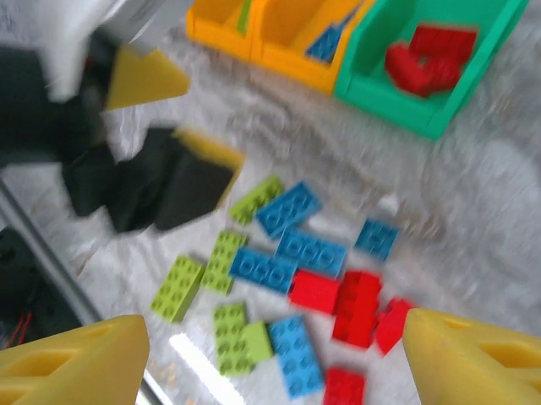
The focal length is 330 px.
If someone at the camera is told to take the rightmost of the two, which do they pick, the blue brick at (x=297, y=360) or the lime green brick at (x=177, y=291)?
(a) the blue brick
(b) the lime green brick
a
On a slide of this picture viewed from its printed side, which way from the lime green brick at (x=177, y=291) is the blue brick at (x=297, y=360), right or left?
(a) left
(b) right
b
